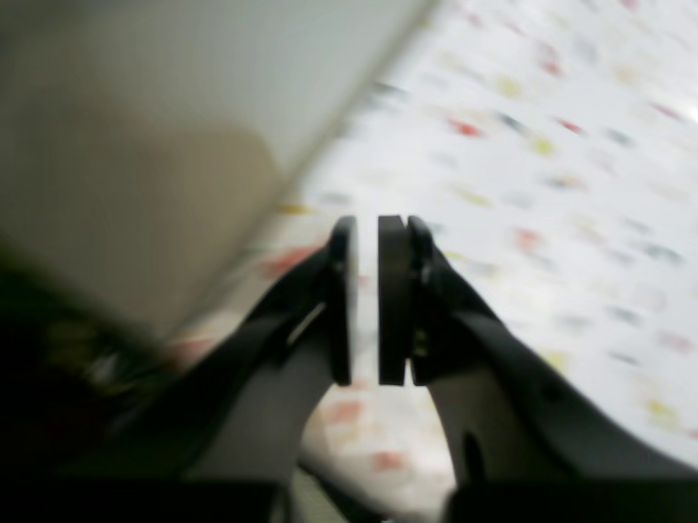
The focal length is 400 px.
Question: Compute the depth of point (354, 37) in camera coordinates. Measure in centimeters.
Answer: 21.4 cm.

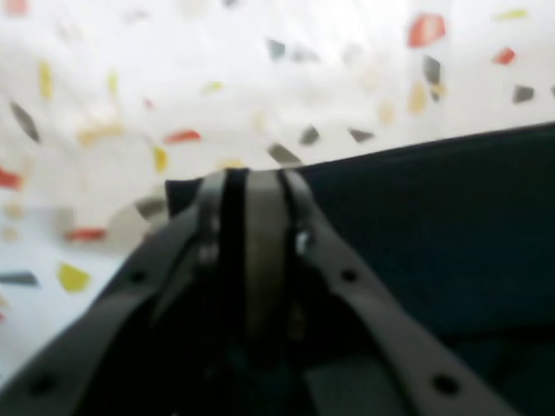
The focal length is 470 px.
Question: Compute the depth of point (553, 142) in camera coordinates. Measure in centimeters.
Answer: 16.8 cm.

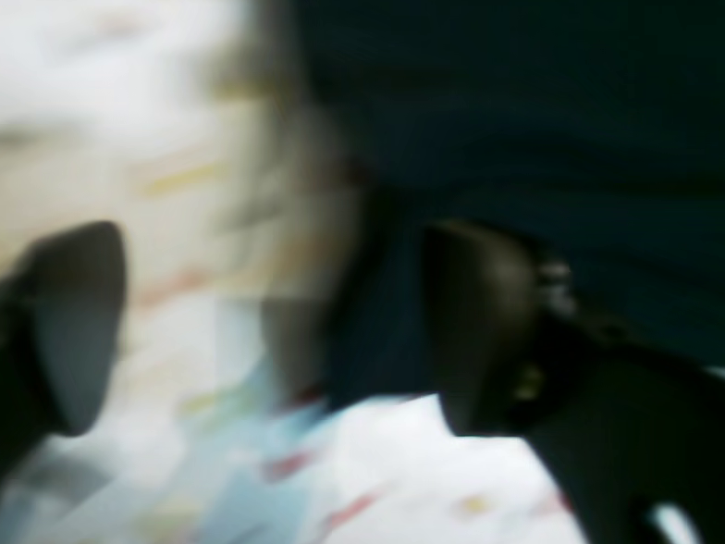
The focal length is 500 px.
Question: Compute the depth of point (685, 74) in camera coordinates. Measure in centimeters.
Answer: 15.8 cm.

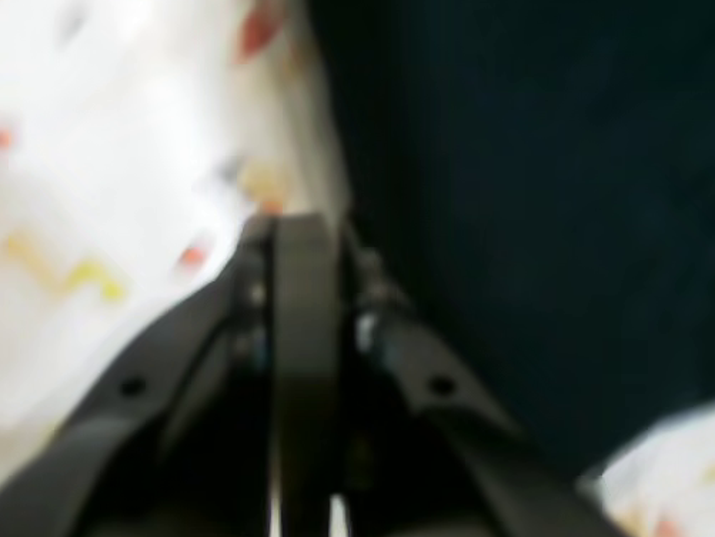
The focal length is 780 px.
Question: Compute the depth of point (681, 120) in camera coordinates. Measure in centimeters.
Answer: 18.7 cm.

